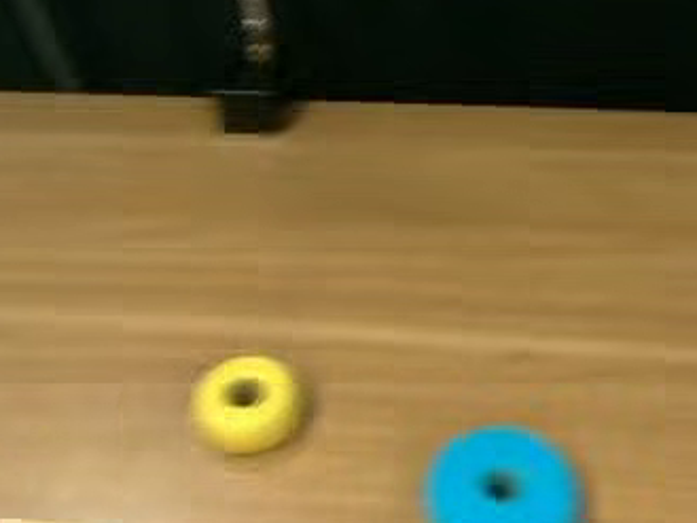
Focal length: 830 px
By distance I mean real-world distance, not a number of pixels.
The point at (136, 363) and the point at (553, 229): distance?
25.0 cm.
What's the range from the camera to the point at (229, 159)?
57.2 cm.
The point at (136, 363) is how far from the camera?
43.6 cm.
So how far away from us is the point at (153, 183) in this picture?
55.6 cm.
